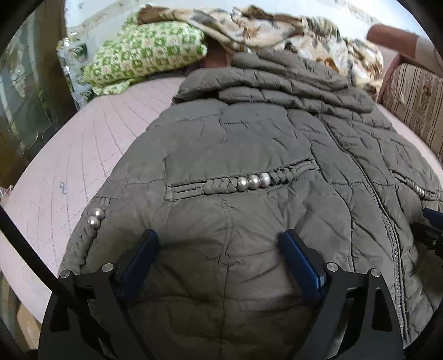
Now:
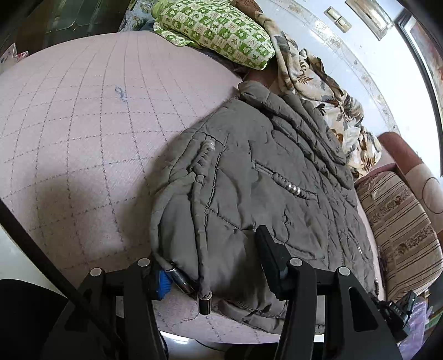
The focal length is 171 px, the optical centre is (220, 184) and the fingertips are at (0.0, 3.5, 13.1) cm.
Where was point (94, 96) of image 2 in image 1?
[47, 203]
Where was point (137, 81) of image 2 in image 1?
[77, 163]
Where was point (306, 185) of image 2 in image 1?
[283, 157]
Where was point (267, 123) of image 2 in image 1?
[212, 107]
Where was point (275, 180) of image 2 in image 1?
[211, 193]
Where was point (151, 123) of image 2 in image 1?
[81, 201]
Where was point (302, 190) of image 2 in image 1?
[274, 173]
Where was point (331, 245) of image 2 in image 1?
[358, 239]
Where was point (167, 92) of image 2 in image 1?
[100, 154]
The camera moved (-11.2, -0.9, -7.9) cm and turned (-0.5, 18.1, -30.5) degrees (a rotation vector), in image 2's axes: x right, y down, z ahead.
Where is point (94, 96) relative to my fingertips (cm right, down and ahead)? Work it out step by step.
Match in image 1: (47, 203)
Lens distortion: too large to triangulate
Estimated depth ≈ 14.5 cm
Right of the camera ≈ -15.5 cm
Down from the camera ≈ -10.8 cm
From the fingertips = (right, down, depth) − fingertips = (-15.5, -10.8, 14.5) − (0.0, 3.5, 13.1) = (-15.5, -14.3, 1.4) cm
Is that point where the fingertips would close? no
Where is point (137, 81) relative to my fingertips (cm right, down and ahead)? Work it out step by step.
Match in image 1: (77, 163)
Lens distortion: too large to triangulate
Estimated depth ≈ 21.0 cm
Right of the camera ≈ -13.1 cm
Down from the camera ≈ -16.4 cm
From the fingertips = (right, down, depth) − fingertips = (-13.1, -16.4, 21.0) − (0.0, 3.5, 13.1) = (-13.1, -19.9, 7.9) cm
Is that point where the fingertips would close? no
